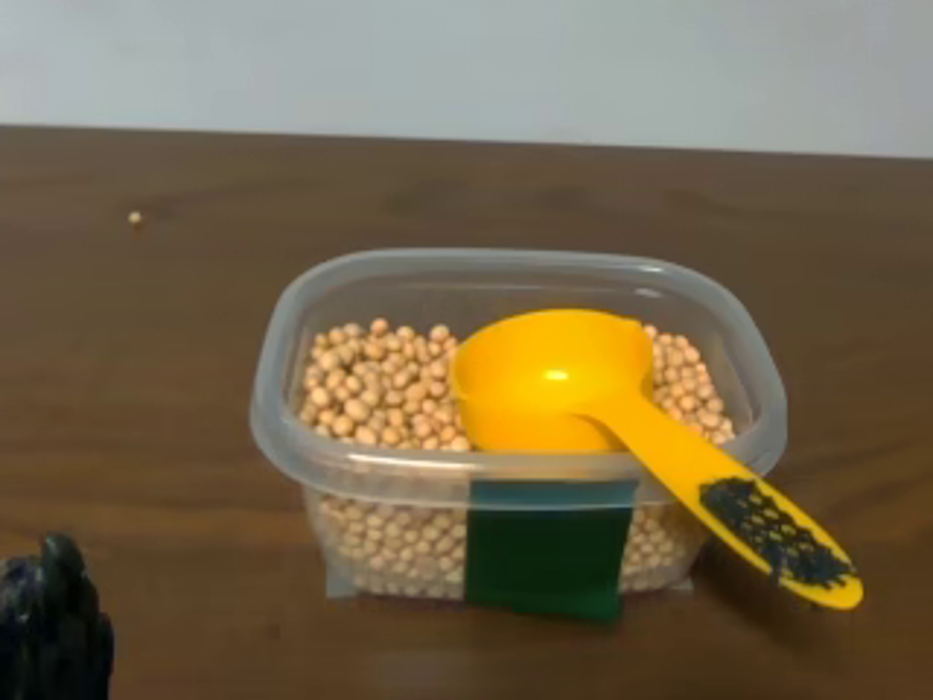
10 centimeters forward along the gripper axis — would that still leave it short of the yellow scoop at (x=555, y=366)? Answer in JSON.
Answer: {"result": true}
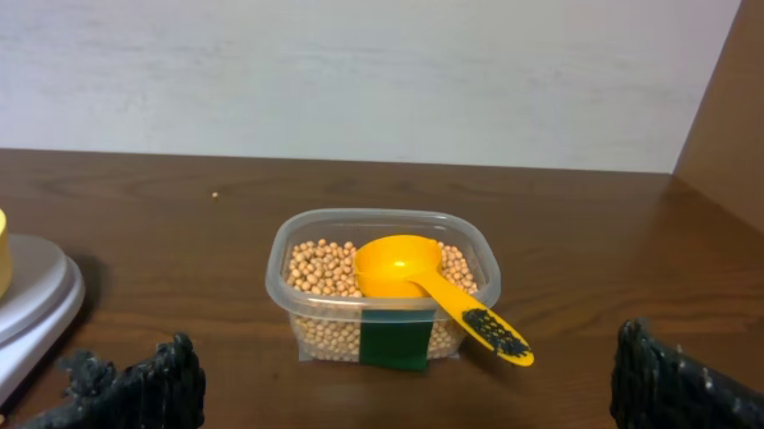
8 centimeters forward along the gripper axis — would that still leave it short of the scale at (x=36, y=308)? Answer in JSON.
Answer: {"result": true}
